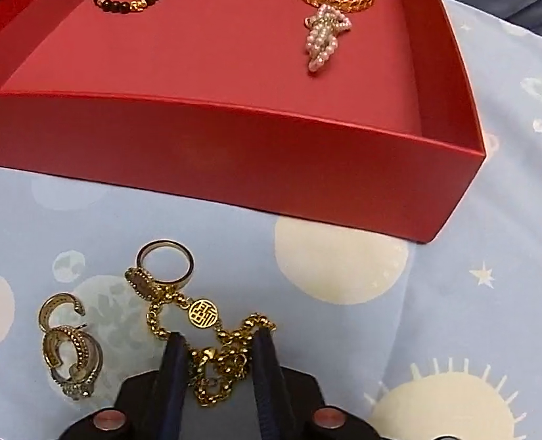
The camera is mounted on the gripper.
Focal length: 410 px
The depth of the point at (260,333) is 12 cm.
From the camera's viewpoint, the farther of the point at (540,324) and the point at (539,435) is the point at (540,324).
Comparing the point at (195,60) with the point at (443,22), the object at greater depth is the point at (195,60).
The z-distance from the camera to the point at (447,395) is 12 cm.
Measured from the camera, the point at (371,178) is 12 cm away.
